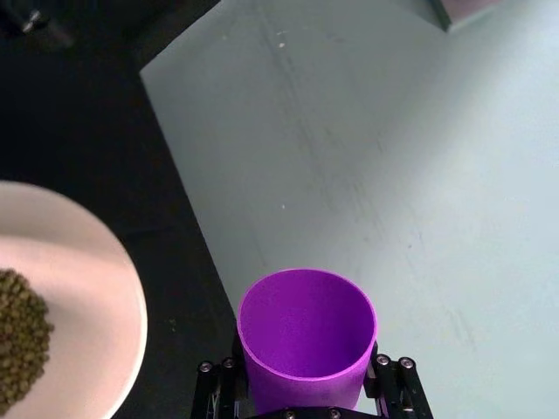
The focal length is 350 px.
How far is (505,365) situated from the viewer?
0.63 metres

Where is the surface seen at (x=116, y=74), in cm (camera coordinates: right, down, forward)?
(-21.0, -17.6, 44.3)

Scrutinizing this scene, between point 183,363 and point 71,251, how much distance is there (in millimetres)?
178

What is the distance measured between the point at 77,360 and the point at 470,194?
66.1 cm

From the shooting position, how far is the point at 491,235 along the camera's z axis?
25.00 inches

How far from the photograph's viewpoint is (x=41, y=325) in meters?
0.22

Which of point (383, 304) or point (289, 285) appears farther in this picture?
point (383, 304)

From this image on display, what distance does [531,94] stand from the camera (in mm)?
613

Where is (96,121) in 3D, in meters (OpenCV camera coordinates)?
(-0.199, -0.097, 0.373)

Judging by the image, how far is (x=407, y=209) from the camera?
67.4cm

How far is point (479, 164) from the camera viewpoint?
2.090 feet

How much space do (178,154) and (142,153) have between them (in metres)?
0.40

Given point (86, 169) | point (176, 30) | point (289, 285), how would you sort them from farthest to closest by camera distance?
point (176, 30)
point (86, 169)
point (289, 285)

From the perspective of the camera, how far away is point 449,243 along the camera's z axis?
655 mm

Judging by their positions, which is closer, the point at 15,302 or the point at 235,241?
the point at 15,302

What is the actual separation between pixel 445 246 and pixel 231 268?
453 millimetres

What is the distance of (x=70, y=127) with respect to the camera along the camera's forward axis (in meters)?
0.34

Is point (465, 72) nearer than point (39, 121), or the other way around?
point (39, 121)

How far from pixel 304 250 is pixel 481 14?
55.6 centimetres

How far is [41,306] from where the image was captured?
0.737ft

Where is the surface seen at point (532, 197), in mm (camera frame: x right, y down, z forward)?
(458, -22, 615)

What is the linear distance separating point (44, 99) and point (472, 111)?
669mm

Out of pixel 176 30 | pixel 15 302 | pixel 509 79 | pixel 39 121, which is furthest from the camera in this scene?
pixel 176 30
